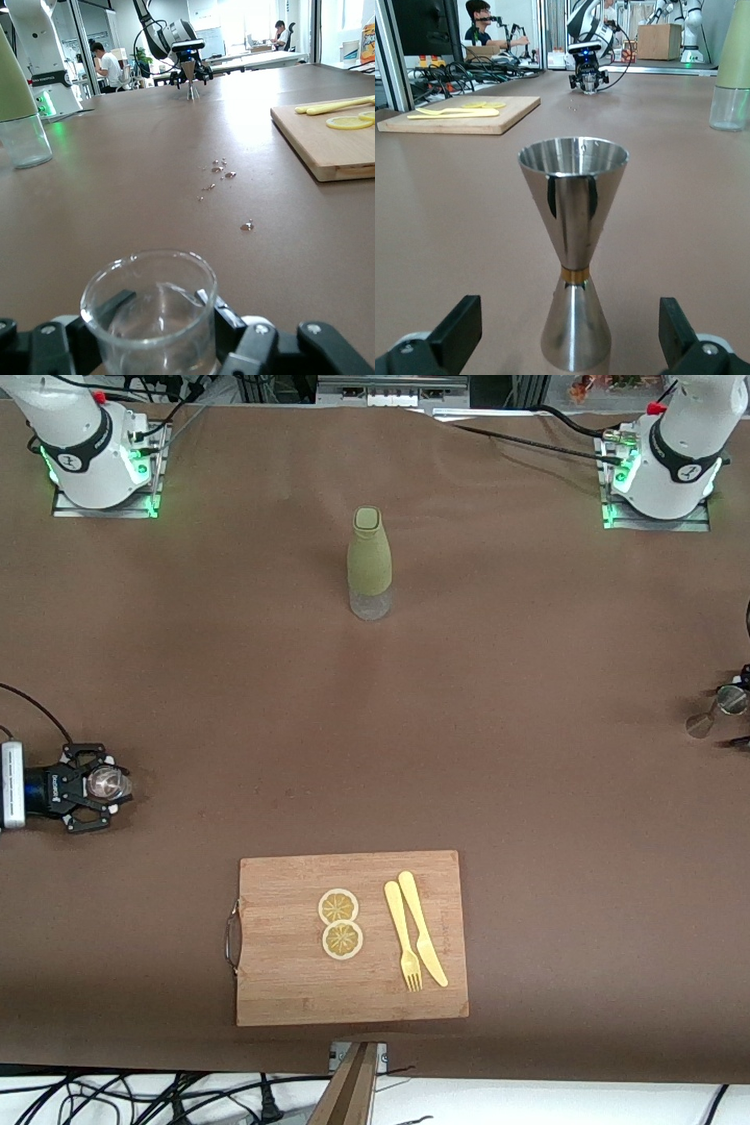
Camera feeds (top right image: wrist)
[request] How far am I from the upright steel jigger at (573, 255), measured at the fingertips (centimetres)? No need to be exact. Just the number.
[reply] 4
